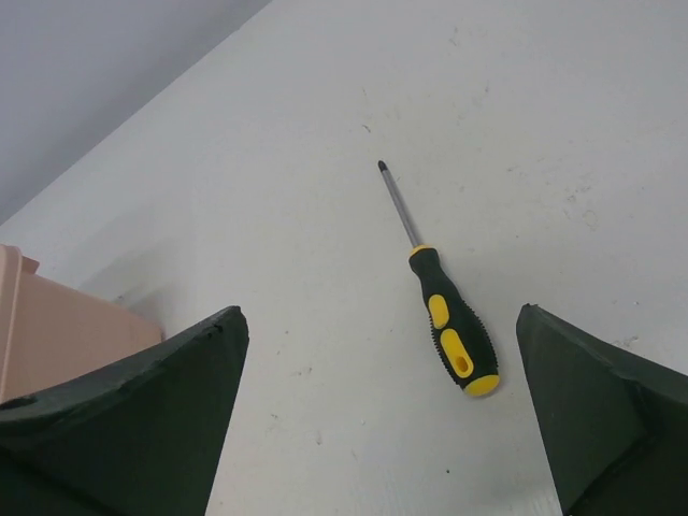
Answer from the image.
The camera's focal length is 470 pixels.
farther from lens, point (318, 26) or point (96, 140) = Point (96, 140)
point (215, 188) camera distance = 48.6 centimetres
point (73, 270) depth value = 57.7 centimetres
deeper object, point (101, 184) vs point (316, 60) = Point (101, 184)
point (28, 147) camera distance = 68.7 centimetres
